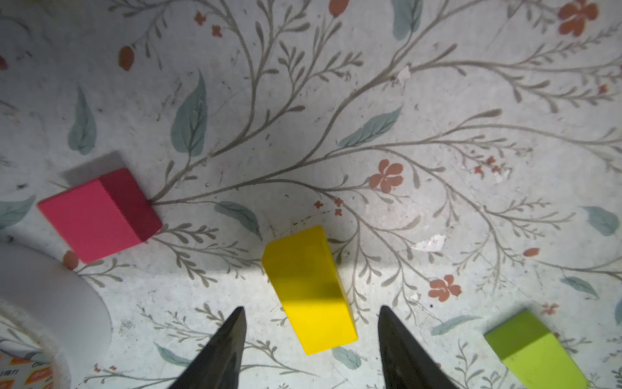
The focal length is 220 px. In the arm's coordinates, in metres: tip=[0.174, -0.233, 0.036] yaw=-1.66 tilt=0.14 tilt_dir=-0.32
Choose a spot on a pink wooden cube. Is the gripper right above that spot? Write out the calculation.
Pink wooden cube: pixel (97, 218)
Spot straight below the gripper: (309, 313)
Gap right in the image: about -0.086 m
Gap up in the image: about 0.042 m
Image right, in the arm's axes = (cos(yaw), sin(yaw)) = (cos(-1.66), sin(-1.66)) = (-0.089, -0.996)
Image up, in the arm's axes = (-sin(yaw), cos(yaw)) = (0.996, -0.089)
Move = gap right * image right + gap up * image up = -0.086 * (-0.089, -0.996) + 0.042 * (0.996, -0.089) = (0.049, 0.082) m
Target = tip + move = (0.174, -0.233) + (0.049, 0.082) = (0.223, -0.151) m
Distance to move = sqrt(0.049^2 + 0.082^2) = 0.096 m
Lined up (within 0.02 m)? 0.096 >= 0.02, so no
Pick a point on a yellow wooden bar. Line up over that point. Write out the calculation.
Yellow wooden bar: pixel (309, 289)
Spot straight below the gripper: (309, 313)
Gap right in the image: about 0.001 m
Gap up in the image: about 0.012 m
Image right, in the arm's axes = (cos(yaw), sin(yaw)) = (cos(-1.66), sin(-1.66)) = (-0.089, -0.996)
Image up, in the arm's axes = (-sin(yaw), cos(yaw)) = (0.996, -0.089)
Move = gap right * image right + gap up * image up = 0.001 * (-0.089, -0.996) + 0.012 * (0.996, -0.089) = (0.012, -0.002) m
Target = tip + move = (0.174, -0.233) + (0.012, -0.002) = (0.186, -0.235) m
Distance to move = sqrt(0.012^2 + (-0.002)^2) = 0.012 m
Lined up already (within 0.02 m)? 0.012 < 0.02, so yes
